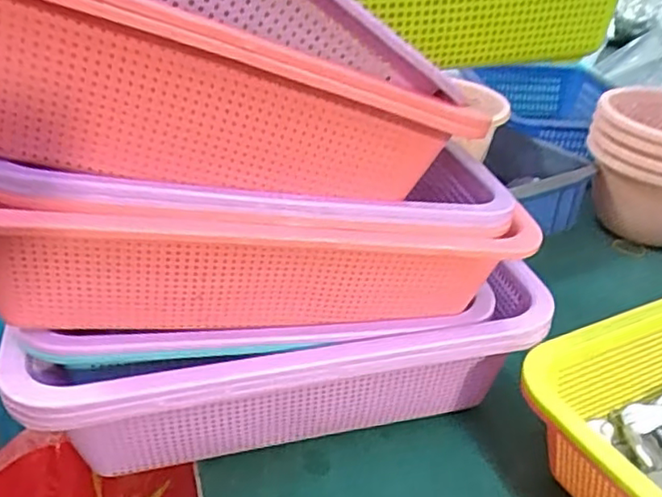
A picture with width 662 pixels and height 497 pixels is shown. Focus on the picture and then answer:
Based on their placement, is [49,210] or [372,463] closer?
[49,210]

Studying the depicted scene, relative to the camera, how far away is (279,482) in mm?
370

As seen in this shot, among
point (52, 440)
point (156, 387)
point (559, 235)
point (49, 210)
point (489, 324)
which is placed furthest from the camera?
point (559, 235)

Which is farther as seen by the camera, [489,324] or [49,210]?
[489,324]

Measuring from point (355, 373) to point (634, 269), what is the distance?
36.2 centimetres

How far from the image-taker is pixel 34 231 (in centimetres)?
26.3

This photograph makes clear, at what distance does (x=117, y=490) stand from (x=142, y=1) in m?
0.458

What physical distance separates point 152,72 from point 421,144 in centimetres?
12.4

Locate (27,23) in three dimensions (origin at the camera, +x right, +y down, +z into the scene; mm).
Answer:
(-107, -79, 230)

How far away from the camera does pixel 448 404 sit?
1.339 feet

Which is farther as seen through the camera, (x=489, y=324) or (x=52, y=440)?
(x=52, y=440)

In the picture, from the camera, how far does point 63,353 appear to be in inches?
12.76

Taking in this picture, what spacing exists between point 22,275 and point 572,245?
0.518 m

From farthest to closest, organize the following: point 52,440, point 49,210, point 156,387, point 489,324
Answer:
point 52,440 → point 489,324 → point 156,387 → point 49,210

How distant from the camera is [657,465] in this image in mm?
357

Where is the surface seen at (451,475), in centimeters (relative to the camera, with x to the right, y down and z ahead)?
(7.2, 13.5, 37.7)

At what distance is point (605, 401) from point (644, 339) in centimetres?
4.7

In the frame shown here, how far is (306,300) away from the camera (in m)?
0.341

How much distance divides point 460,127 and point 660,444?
240 mm

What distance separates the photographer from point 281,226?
293 millimetres

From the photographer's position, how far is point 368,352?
334 mm

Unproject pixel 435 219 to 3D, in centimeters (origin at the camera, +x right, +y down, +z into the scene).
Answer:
(5.1, -1.4, 31.2)

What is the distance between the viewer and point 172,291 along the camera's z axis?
1.034ft
